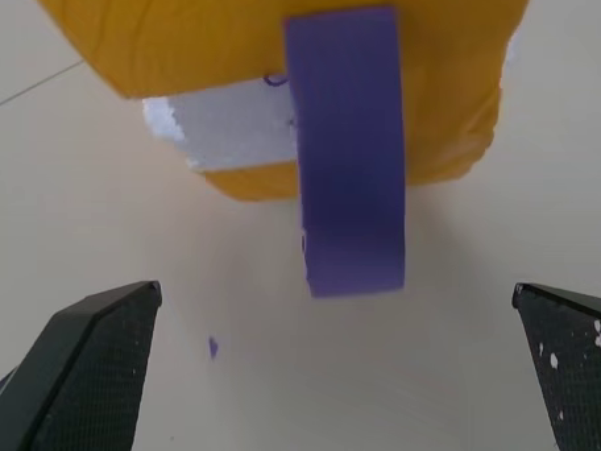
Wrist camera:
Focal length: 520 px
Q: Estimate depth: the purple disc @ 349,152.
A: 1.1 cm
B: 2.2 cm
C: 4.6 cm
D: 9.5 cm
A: D
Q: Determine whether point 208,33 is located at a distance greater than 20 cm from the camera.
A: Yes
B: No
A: B
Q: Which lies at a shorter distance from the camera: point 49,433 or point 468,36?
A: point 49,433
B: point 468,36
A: A
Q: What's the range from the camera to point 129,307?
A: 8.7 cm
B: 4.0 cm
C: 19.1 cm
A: A
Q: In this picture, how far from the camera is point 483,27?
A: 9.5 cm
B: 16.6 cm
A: A
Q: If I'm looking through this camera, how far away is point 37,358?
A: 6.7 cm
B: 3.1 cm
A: A
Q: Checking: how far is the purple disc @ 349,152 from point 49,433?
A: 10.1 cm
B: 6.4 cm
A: B
